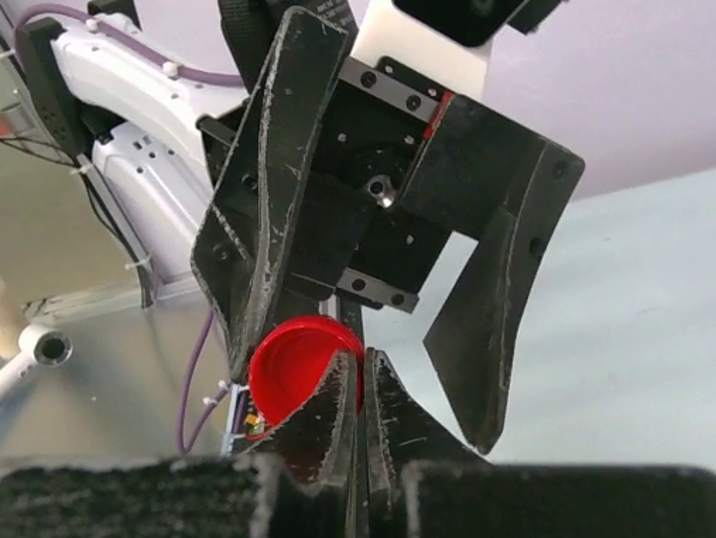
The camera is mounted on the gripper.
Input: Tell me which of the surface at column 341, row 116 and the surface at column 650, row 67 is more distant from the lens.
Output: the surface at column 650, row 67
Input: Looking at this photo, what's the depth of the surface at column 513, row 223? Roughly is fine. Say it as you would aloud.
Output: twenty-one centimetres
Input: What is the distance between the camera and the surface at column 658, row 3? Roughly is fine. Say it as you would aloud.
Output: sixty-nine centimetres
